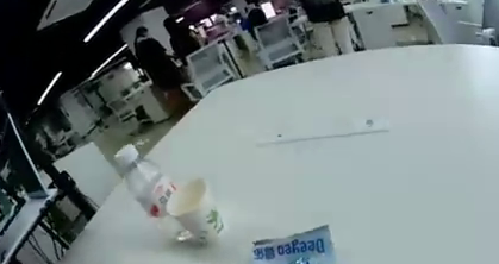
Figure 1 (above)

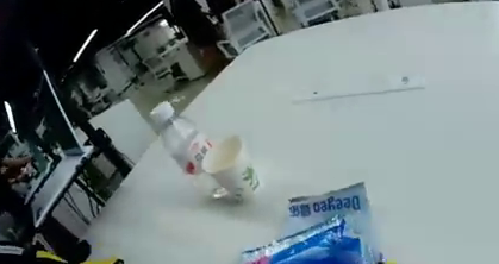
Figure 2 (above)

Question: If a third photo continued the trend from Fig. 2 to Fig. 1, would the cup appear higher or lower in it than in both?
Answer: lower

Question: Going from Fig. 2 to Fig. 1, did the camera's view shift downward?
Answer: no

